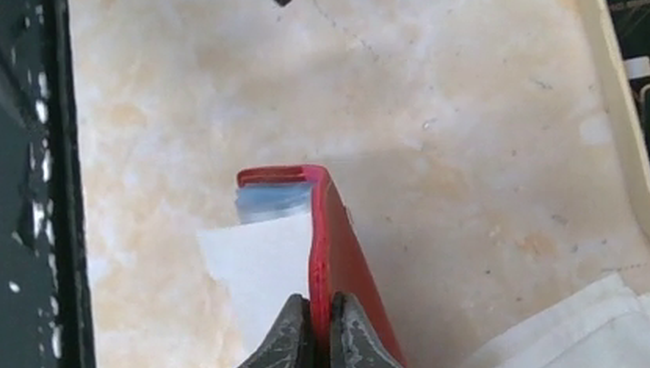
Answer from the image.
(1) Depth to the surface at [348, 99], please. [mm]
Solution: It's roughly 320 millimetres from the lens.
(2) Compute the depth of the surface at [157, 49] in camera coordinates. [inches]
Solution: The depth is 14.2 inches.
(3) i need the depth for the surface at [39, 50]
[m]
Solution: About 0.382 metres from the camera.
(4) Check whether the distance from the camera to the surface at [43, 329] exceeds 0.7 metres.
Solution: no
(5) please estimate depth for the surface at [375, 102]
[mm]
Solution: That's 315 millimetres.
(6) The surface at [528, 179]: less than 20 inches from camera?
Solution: yes
